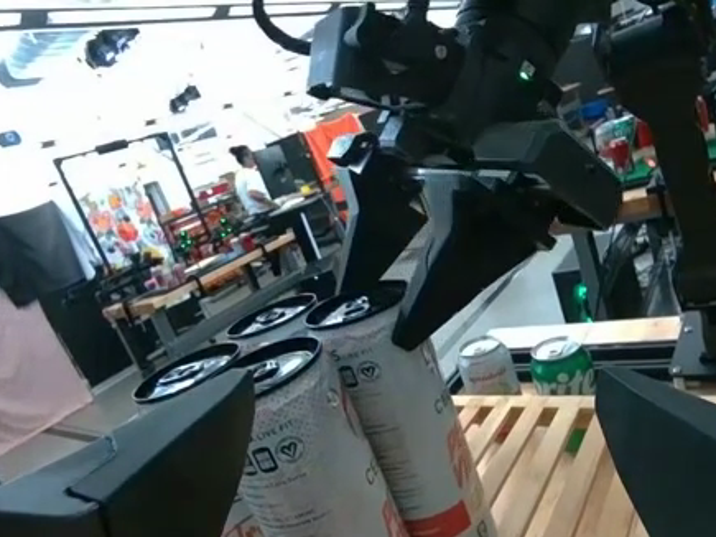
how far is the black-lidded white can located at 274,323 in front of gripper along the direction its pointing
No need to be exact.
7 inches
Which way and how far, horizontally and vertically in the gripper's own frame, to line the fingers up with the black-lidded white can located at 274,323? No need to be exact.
3 inches to the left, 2 inches down
